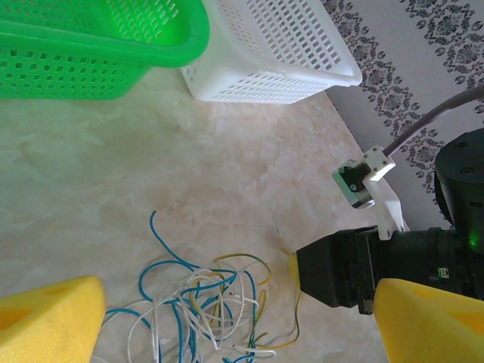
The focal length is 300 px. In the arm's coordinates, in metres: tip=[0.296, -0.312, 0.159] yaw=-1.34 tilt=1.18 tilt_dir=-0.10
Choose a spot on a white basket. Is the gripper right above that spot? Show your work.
White basket: at (280, 68)
Where the gripper would land: (100, 338)
Offset right in the image: about 0.067 m
Offset up in the image: about 0.210 m
Image right, in the arm's axes = (cos(yaw), sin(yaw)) = (cos(-1.34), sin(-1.34)) = (0.229, -0.973)
Image up, in the arm's axes = (-sin(yaw), cos(yaw)) = (0.973, 0.229)
Move = offset right * image right + offset up * image up = 0.067 * (0.229, -0.973) + 0.210 * (0.973, 0.229) = (0.220, -0.017) m
New position = tip + move = (0.296, -0.312) + (0.220, -0.017) = (0.516, -0.329) m
Length of the move = sqrt(0.220^2 + (-0.017)^2) = 0.221 m
Lined up (within 0.02 m)? 0.221 >= 0.02, so no
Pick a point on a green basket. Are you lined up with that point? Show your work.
Green basket: at (91, 68)
Where the gripper would land: (100, 338)
Offset right in the image: about -0.065 m
Offset up in the image: about 0.151 m
Image right, in the arm's axes = (cos(yaw), sin(yaw)) = (cos(-1.34), sin(-1.34)) = (0.229, -0.973)
Image up, in the arm's axes = (-sin(yaw), cos(yaw)) = (0.973, 0.229)
Move = offset right * image right + offset up * image up = -0.065 * (0.229, -0.973) + 0.151 * (0.973, 0.229) = (0.132, 0.098) m
New position = tip + move = (0.296, -0.312) + (0.132, 0.098) = (0.428, -0.214) m
Length of the move = sqrt(0.132^2 + 0.098^2) = 0.164 m
Lined up (within 0.02 m)? 0.164 >= 0.02, so no
